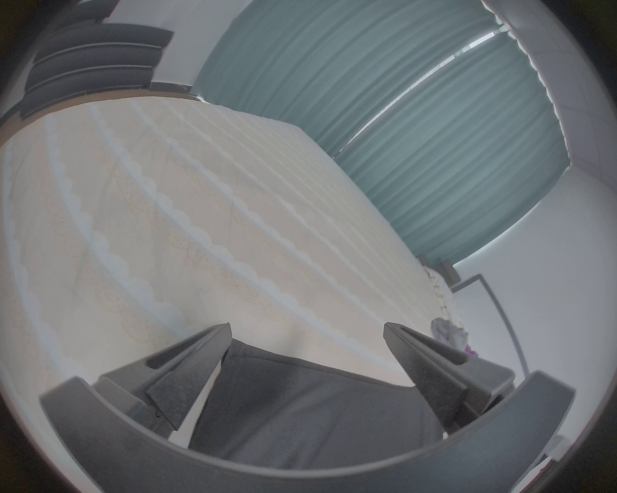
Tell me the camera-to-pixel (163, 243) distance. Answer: 0.119 m
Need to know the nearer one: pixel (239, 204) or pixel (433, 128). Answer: pixel (239, 204)
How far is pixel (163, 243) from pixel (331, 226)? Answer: 0.313 m
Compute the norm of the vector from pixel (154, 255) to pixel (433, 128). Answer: 1.671 m
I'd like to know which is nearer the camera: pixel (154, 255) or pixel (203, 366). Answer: pixel (203, 366)
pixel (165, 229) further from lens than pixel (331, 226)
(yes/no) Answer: no
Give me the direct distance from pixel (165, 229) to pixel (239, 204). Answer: 0.104 m
